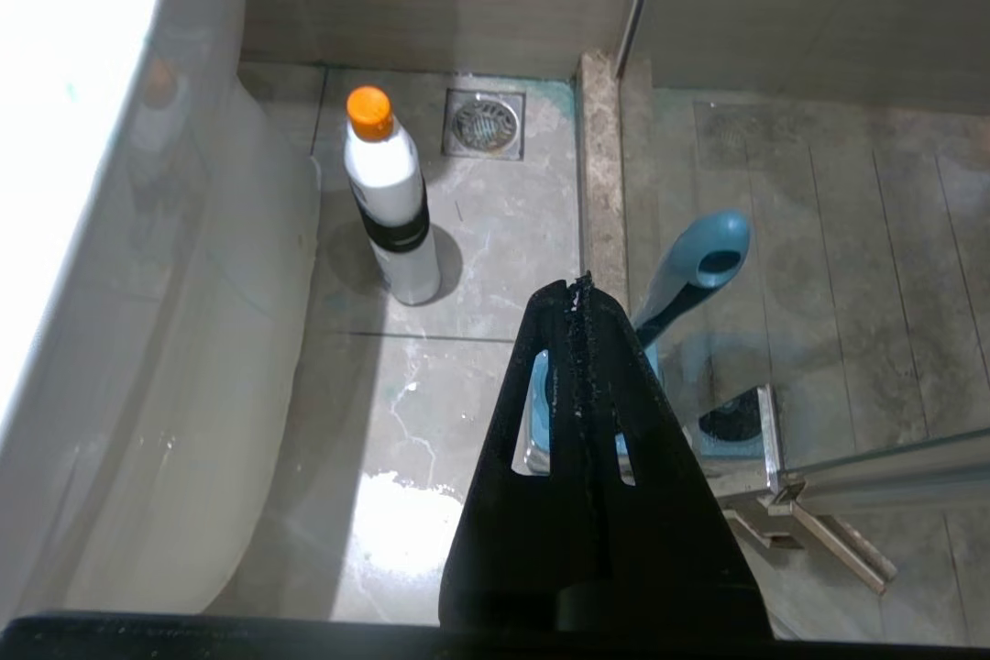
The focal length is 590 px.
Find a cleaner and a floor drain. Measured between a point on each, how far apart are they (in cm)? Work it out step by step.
Cleaner: at (383, 168), depth: about 44.9 cm
Floor drain: at (485, 113), depth: about 75.7 cm
Difference in the image plane: about 16.7 cm
Depth difference = 75.7 - 44.9 = 30.8 cm
Distance = sqrt(difference in the image plane^2 + depth difference^2) = sqrt(16.7^2 + 30.8^2) = 35.0 cm
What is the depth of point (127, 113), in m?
0.25
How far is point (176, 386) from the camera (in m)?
0.39
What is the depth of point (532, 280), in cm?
68.9
